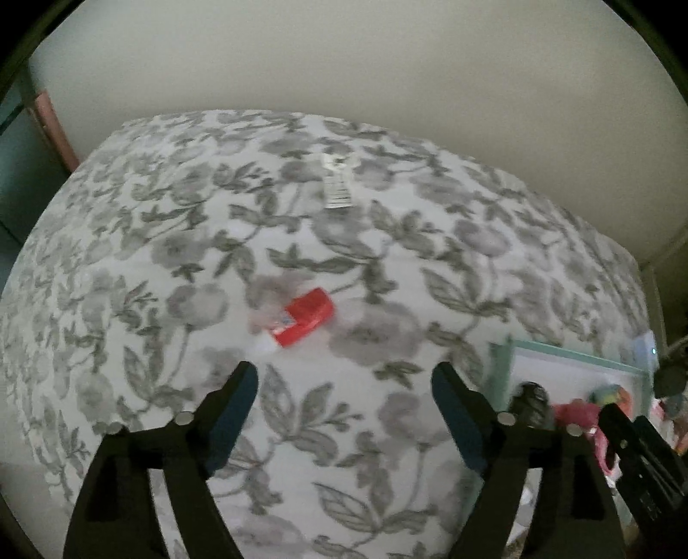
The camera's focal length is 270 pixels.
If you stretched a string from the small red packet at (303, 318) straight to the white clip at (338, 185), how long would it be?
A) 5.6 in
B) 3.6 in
A

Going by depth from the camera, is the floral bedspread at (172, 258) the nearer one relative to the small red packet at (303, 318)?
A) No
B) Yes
A

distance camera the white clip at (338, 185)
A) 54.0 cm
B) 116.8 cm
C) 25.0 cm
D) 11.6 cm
C

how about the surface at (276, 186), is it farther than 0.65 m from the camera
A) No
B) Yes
A

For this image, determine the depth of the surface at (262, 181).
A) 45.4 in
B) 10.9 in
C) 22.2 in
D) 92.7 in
B

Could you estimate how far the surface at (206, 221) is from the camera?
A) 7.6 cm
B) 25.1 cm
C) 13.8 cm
B

